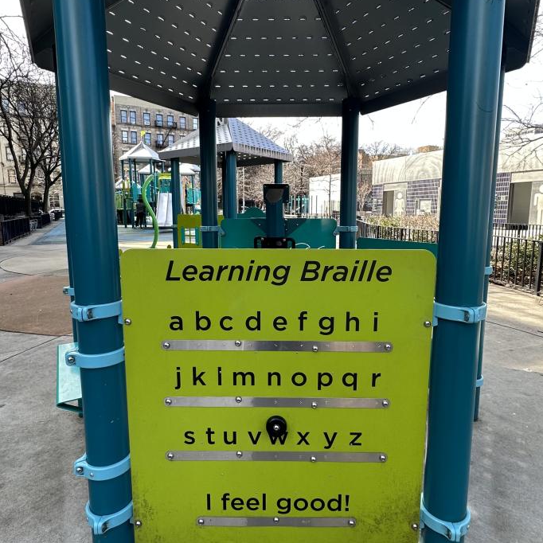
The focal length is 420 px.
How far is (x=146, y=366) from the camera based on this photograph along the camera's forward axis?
5.87 feet

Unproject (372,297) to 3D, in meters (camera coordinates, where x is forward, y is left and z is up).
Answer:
(1.72, -0.41, -0.10)

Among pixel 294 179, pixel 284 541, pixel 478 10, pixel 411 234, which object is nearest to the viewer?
pixel 478 10

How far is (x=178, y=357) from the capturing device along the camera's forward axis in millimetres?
1778

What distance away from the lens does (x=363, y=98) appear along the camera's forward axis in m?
4.47

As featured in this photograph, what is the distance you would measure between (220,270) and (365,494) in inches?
46.1

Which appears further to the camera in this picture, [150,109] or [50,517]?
[150,109]

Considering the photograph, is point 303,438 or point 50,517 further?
point 50,517

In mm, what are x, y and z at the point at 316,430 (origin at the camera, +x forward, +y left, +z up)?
(1836, -194, -683)

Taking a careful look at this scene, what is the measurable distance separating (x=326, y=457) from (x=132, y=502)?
0.89 meters

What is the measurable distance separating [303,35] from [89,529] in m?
4.08

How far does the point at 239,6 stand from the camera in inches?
140

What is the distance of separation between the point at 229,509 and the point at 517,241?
8296 mm

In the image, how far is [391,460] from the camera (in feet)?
6.08

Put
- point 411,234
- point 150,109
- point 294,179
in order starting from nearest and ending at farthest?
point 411,234, point 294,179, point 150,109

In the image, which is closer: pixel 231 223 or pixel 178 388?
pixel 178 388

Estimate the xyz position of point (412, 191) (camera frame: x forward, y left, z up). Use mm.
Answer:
(33447, -11192, 6343)

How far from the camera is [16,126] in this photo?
32.1m

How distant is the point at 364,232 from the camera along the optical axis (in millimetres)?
14576

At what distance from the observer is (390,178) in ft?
117

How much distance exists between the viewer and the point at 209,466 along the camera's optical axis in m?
1.87

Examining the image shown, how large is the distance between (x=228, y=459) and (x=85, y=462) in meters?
0.61

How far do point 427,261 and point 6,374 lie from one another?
14.2 ft
